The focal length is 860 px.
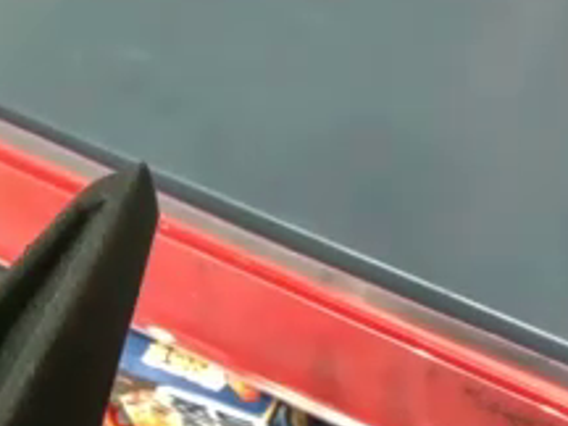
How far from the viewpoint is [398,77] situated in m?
0.29

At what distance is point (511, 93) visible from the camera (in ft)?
0.94

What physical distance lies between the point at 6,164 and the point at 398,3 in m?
0.15

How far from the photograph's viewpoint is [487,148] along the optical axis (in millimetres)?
273

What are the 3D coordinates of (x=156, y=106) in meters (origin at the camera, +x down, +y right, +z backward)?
(-0.036, -0.041, -0.300)

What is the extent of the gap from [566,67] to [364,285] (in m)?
0.11

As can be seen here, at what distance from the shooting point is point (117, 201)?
0.384 ft

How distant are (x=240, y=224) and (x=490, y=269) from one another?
0.257 ft

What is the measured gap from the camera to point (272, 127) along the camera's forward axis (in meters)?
0.29

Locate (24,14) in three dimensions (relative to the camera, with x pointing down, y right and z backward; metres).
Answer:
(-0.073, -0.093, -0.334)

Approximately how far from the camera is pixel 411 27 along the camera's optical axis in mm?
310

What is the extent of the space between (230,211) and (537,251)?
95 millimetres

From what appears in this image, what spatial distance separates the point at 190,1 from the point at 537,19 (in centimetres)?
12.9

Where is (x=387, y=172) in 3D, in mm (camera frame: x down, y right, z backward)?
(-13, 33, -271)

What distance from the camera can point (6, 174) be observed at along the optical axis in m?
0.30

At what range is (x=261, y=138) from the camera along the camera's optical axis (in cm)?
28.6

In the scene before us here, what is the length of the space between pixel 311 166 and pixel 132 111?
6.6 cm

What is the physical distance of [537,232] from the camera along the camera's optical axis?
25.1 cm
